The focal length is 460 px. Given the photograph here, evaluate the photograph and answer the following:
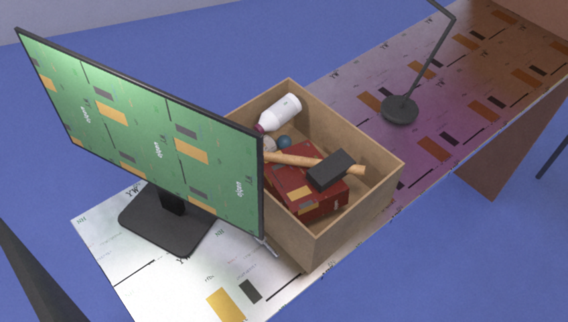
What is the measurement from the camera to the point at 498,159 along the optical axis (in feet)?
7.208

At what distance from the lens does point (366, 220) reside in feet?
3.749

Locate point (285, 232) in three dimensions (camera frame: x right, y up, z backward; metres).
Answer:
(0.004, -0.163, -1.051)

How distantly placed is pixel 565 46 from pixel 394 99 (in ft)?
2.428

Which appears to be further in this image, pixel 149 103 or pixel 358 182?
pixel 358 182

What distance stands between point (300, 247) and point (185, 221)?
308 millimetres

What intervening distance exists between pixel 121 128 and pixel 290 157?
0.408 metres

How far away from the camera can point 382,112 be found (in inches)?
55.18

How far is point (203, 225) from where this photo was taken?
1.140 metres

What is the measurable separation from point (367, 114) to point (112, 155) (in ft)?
2.465

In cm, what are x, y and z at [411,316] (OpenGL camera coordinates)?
(55.3, -67.4, -198.6)

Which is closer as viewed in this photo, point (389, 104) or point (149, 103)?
point (149, 103)

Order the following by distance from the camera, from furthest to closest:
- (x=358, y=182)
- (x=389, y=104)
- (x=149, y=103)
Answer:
1. (x=389, y=104)
2. (x=358, y=182)
3. (x=149, y=103)

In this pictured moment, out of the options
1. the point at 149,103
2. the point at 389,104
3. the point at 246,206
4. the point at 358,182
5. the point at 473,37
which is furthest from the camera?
the point at 473,37

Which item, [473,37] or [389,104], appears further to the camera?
[473,37]

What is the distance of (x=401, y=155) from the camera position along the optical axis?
131.3 centimetres

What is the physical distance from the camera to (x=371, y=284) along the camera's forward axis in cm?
207.4

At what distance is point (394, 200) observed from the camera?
1216 mm

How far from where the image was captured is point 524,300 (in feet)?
6.723

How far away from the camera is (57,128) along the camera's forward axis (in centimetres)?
259.1

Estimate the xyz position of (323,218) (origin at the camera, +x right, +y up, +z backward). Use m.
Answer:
(0.102, -0.146, -1.173)

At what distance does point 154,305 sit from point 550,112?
169.4 cm

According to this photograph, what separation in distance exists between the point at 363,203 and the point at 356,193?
0.627 ft
